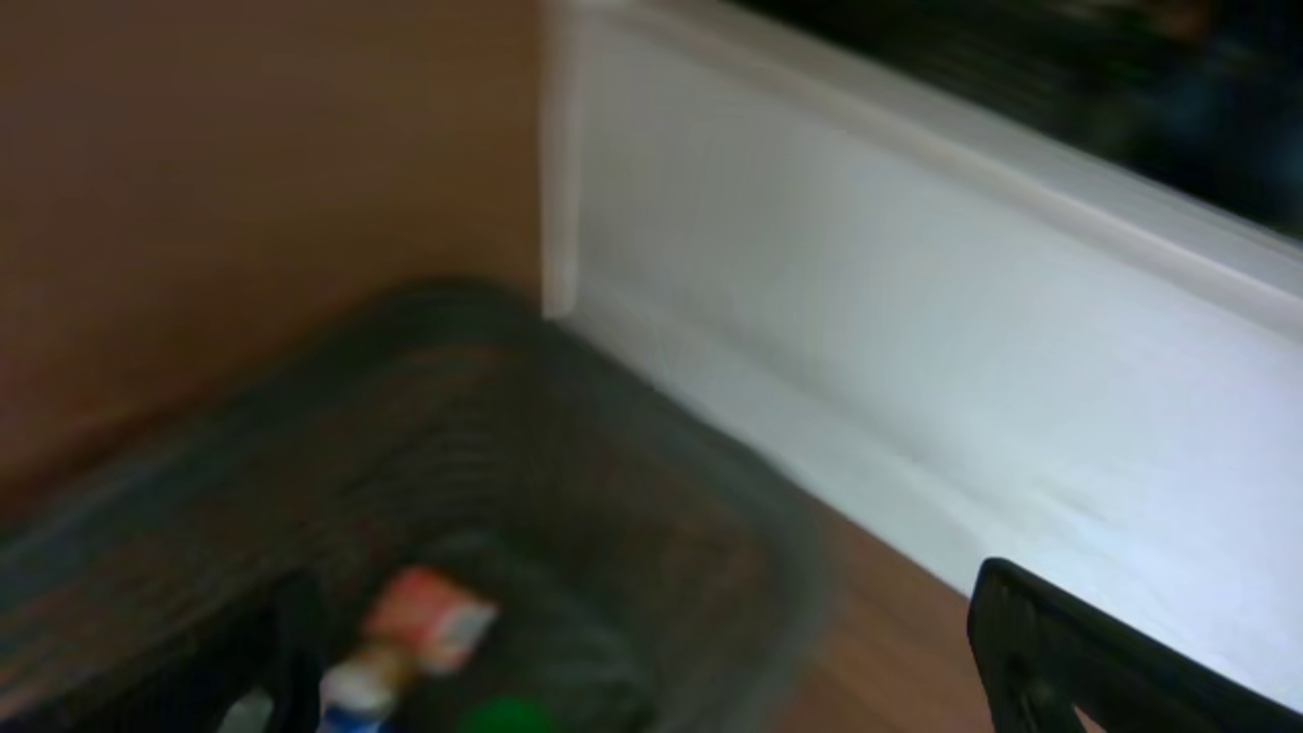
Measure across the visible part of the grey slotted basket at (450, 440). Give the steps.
Real size ≈ 35.6 cm
Opposite edges: (67, 499), (805, 511)
Size in pixels = √((805 − 67)² + (511 − 499)²) = 738 px
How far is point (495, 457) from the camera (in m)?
0.511
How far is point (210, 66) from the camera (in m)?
0.359
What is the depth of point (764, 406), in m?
0.682
